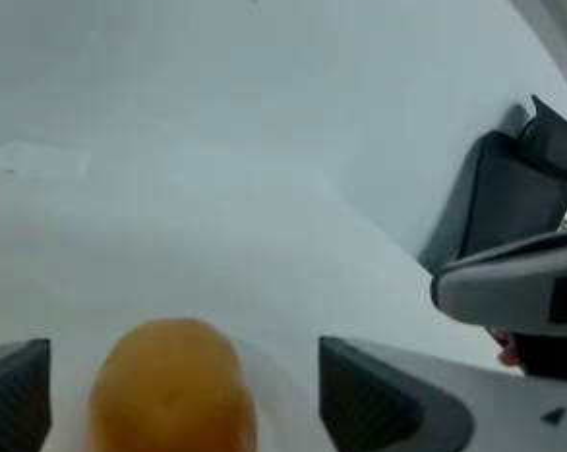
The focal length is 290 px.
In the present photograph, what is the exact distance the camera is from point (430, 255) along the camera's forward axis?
3.029 ft

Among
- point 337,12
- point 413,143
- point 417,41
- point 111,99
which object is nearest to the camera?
point 111,99

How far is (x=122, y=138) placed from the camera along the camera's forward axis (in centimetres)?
38.7

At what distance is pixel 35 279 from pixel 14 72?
336 millimetres

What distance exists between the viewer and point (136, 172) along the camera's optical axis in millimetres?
363

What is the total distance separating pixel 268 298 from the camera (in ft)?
0.860

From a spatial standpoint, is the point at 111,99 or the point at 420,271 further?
the point at 420,271

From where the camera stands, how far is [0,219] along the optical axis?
18.8 centimetres

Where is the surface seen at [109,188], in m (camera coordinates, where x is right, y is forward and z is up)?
(-0.206, 0.305, 0.044)

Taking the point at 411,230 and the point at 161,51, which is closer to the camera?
the point at 161,51

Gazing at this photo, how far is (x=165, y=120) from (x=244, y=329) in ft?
1.107

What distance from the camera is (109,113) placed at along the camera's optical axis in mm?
357

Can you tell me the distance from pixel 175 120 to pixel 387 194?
0.501 metres

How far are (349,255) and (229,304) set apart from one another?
20.1cm

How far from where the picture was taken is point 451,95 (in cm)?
61.4

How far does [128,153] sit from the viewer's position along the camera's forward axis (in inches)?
15.82

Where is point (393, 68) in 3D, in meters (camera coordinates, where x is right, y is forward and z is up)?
(0.221, 0.517, 0.289)
